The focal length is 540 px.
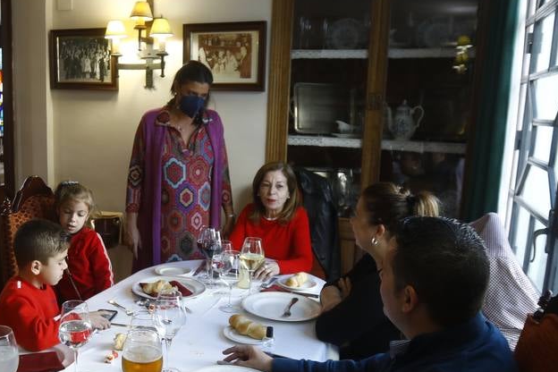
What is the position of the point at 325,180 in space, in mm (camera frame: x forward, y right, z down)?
(3638, 278, -34)

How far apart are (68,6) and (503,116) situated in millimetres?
3017

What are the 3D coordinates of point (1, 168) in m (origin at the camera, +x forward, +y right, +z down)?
(5.06, -2.80, -0.18)

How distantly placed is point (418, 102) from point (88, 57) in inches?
91.9

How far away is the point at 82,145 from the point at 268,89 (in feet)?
4.93

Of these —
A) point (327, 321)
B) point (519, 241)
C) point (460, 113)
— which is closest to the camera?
point (327, 321)

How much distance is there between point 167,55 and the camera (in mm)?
3792

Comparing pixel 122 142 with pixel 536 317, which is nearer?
pixel 536 317

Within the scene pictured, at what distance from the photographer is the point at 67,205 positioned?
237 cm

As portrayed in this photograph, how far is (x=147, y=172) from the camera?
9.86ft

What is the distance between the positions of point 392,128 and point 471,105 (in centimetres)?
47

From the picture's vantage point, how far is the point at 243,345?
1471 mm

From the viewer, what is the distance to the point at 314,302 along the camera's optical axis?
6.36ft

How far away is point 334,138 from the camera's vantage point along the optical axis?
3.73 meters

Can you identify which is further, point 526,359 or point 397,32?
point 397,32

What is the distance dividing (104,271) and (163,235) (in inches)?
25.6

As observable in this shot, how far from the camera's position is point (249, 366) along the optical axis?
1432 millimetres

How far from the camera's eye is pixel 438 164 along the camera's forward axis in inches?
144

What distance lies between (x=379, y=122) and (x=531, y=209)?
1.24m

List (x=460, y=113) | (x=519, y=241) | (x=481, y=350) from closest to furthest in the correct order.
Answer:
(x=481, y=350)
(x=519, y=241)
(x=460, y=113)

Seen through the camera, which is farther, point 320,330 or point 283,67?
point 283,67

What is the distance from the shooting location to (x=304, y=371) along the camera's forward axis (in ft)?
4.59

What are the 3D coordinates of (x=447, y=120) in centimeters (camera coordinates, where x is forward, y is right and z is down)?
(360, 102, -40)
